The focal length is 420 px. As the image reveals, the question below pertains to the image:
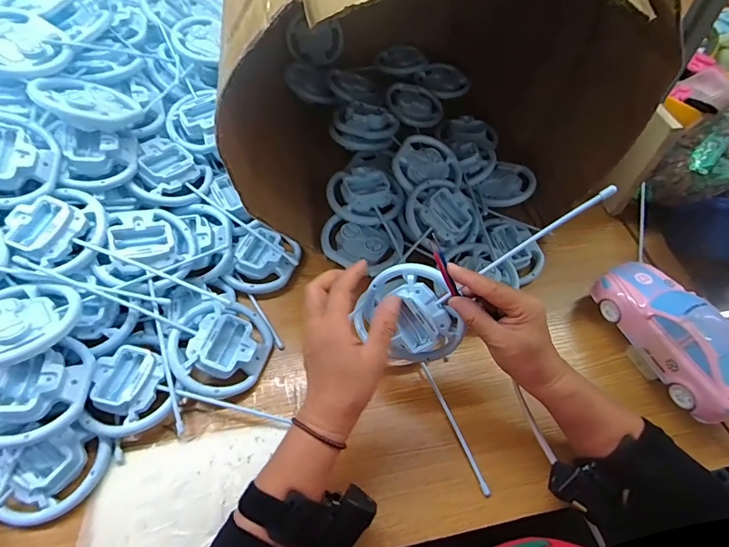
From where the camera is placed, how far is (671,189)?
53.3 centimetres

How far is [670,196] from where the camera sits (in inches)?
21.17

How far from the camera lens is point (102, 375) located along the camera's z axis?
0.429 metres

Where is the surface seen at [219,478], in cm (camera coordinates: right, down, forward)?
(-13.7, 19.7, 41.4)

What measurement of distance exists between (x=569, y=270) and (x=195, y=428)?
0.494 metres

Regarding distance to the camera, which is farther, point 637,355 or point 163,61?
point 163,61

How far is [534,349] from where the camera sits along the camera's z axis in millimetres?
357

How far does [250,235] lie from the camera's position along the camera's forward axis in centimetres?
54.1

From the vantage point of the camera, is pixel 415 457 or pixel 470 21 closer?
pixel 415 457

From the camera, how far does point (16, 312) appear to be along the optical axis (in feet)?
1.312

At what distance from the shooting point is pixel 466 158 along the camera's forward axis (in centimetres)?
61.7

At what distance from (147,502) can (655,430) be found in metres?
0.470

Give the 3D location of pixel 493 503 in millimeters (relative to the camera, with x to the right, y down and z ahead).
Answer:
(125, 221, 398)

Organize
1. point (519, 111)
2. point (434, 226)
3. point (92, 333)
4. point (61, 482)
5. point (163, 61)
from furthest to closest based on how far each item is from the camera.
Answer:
point (519, 111) > point (163, 61) > point (434, 226) > point (92, 333) > point (61, 482)

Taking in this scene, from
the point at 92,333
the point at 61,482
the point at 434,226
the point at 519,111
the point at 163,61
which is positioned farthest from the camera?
the point at 519,111

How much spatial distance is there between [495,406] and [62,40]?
2.111 ft

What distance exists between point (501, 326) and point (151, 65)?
1.921 feet

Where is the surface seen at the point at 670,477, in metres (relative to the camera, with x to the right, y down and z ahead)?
(0.267, 0.177, 0.350)

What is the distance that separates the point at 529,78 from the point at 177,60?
527 millimetres

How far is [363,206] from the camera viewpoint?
55.6 cm

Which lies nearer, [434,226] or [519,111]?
[434,226]

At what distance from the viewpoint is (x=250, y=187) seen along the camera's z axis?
45.7 centimetres

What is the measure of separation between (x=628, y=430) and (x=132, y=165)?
0.591 m
